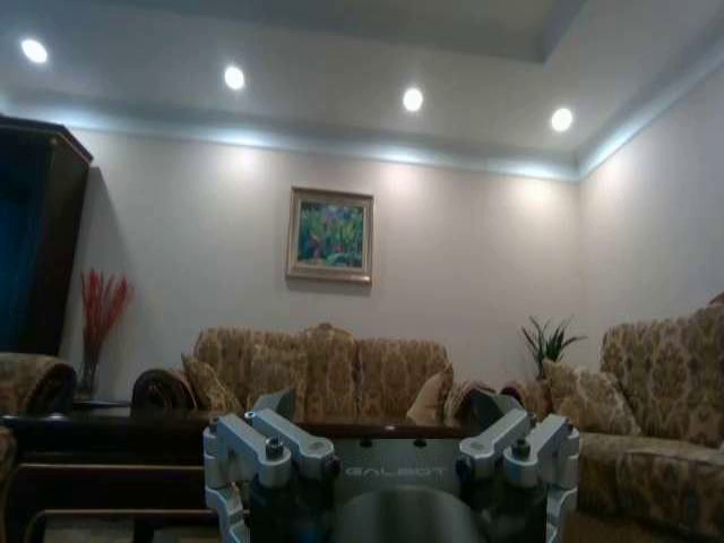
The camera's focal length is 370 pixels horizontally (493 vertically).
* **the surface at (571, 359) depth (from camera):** 345.8 cm
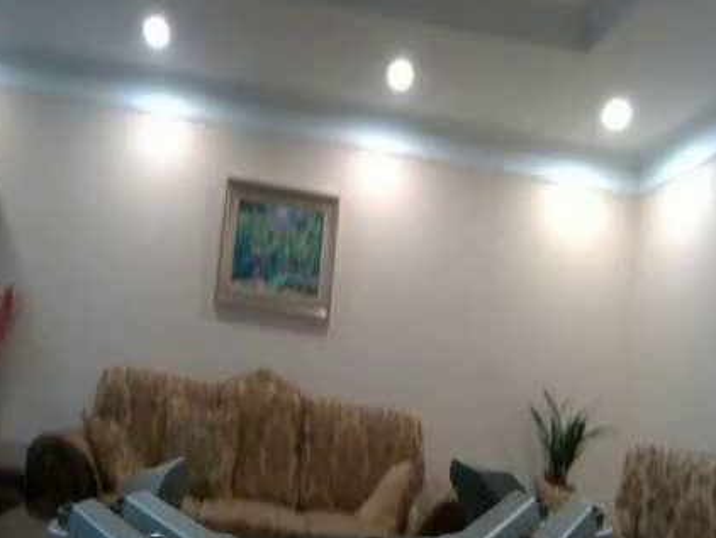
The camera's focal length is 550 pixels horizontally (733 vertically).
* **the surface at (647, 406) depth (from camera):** 385.6 cm
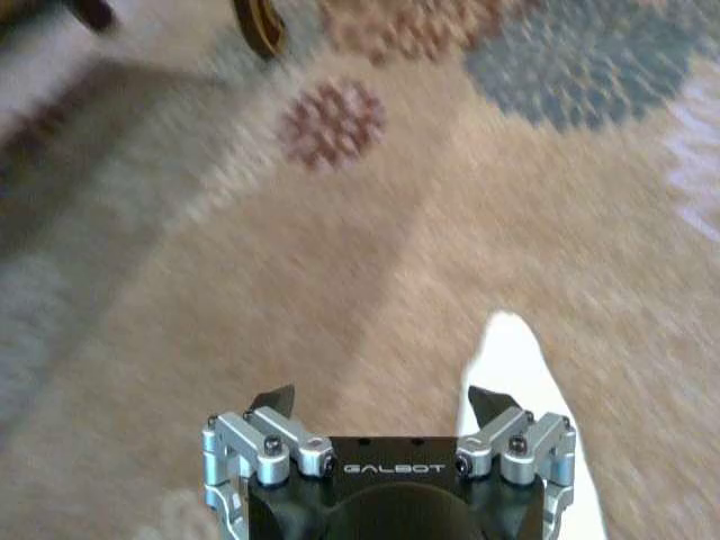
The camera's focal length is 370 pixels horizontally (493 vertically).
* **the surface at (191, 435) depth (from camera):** 42.3 cm
